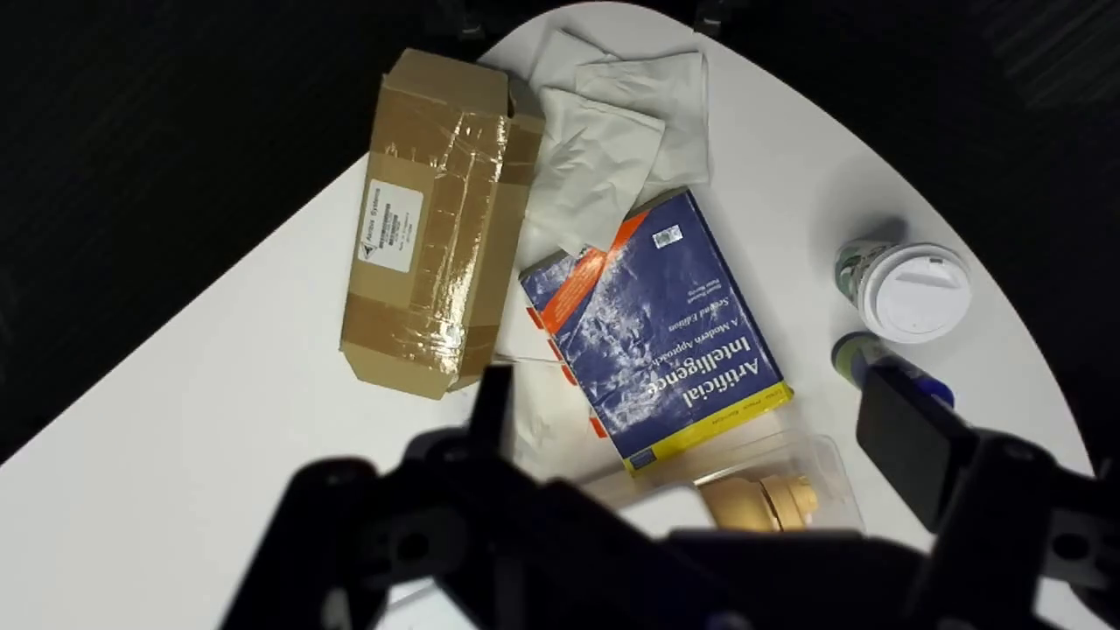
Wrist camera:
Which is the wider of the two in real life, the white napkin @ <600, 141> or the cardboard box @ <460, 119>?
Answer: cardboard box
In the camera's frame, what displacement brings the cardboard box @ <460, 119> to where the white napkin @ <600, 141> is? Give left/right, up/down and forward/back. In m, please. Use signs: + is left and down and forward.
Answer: (-0.123, 0.007, 0.045)
